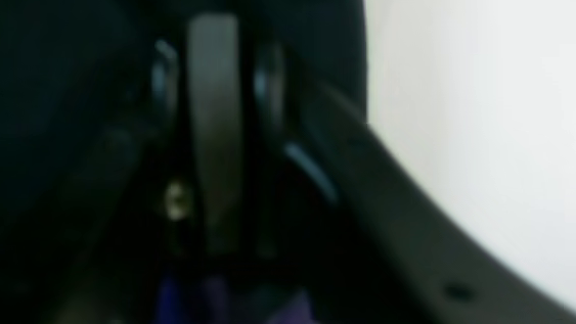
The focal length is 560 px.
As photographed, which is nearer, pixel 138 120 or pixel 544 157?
pixel 138 120

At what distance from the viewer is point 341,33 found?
0.133 meters

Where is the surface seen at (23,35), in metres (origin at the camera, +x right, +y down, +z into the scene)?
(-0.067, -0.032, 0.134)

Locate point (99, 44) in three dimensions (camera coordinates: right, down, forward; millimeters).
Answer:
(-47, -29, 135)

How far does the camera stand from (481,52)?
0.498 feet

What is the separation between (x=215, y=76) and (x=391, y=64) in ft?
0.222

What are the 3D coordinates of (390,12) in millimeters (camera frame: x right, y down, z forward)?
(27, -41, 152)

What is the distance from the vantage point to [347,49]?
0.438 feet

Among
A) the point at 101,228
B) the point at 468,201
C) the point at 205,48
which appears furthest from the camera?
the point at 468,201

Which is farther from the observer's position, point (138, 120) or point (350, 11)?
point (350, 11)

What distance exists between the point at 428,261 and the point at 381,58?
96 millimetres

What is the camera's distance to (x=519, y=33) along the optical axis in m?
0.153

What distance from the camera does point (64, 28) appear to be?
13.4 centimetres

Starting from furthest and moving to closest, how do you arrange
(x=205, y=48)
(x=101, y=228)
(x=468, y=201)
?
1. (x=468, y=201)
2. (x=205, y=48)
3. (x=101, y=228)

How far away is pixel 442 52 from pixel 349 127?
0.076 m

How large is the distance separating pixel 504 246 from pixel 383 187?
8.7 cm

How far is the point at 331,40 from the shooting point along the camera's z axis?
0.435 feet

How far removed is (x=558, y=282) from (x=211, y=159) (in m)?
0.099

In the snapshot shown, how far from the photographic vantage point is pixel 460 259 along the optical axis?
0.214 ft

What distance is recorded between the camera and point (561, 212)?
0.151 meters

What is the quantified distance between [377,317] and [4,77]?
0.365 ft

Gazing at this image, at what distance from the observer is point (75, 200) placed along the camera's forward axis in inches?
2.78

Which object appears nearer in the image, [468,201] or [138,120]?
[138,120]
